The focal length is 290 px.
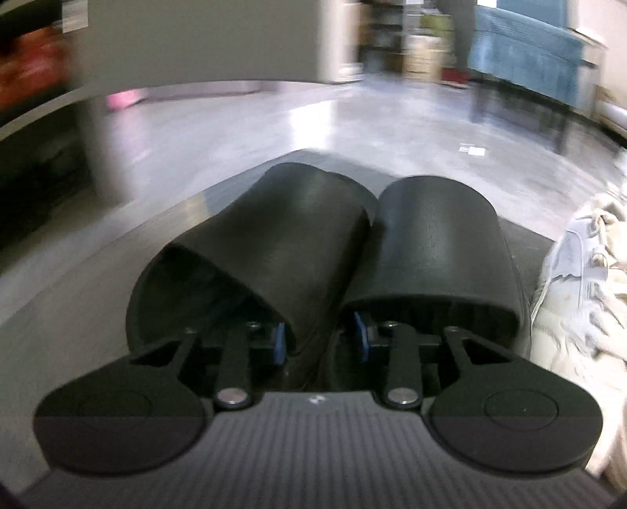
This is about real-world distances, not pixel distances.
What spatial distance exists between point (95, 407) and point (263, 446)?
0.039 metres

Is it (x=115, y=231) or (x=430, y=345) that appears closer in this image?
(x=430, y=345)

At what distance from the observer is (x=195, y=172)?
0.475m

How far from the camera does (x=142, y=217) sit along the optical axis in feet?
1.188

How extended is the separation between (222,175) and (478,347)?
0.471 meters

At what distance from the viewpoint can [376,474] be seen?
37mm

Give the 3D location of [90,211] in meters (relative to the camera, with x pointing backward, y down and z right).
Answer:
(-0.369, -0.068, -0.385)

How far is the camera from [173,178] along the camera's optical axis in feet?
1.493

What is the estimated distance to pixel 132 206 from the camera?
1.258ft

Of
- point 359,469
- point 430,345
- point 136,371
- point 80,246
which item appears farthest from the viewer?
point 80,246

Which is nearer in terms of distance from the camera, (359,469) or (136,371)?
(359,469)

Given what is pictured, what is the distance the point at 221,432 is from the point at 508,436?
2.19 inches

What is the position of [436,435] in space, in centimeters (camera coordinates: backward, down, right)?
(-4.4, 3.5, 2.2)

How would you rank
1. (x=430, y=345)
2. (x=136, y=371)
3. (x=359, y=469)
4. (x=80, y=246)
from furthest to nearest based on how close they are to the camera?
(x=80, y=246), (x=430, y=345), (x=136, y=371), (x=359, y=469)

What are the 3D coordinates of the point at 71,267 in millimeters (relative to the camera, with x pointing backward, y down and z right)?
(-266, 19, -315)

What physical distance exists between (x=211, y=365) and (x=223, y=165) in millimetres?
482

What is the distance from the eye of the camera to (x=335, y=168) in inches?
19.36

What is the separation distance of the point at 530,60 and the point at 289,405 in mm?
1108

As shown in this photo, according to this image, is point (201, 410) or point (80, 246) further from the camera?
point (80, 246)

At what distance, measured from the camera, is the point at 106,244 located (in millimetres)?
307

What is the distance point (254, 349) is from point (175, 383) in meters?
0.031

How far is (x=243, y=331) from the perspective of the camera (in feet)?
0.292

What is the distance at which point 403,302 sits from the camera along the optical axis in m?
0.105
